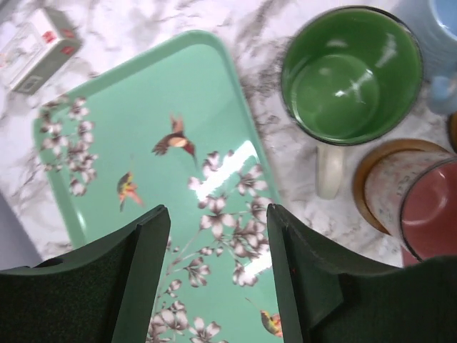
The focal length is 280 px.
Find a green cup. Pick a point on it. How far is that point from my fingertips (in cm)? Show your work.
Where the fingertips would meet: pixel (217, 210), depth ≈ 14.9 cm
Green cup: pixel (351, 73), depth ≈ 29.2 cm
Forward = object depth - fingertip depth = 29.2 - 14.9 = 14.3 cm
Right of the fingertips ≈ 13.4 cm
Down from the fingertips ≈ -12.6 cm
Straight-line distance = √(forward² + right² + down²) = √(14.3² + 13.4² + (-12.6)²) = 23.3 cm
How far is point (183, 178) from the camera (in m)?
0.366
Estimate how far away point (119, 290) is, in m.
0.082
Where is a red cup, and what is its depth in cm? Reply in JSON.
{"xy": [432, 211], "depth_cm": 29.1}
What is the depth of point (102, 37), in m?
0.376
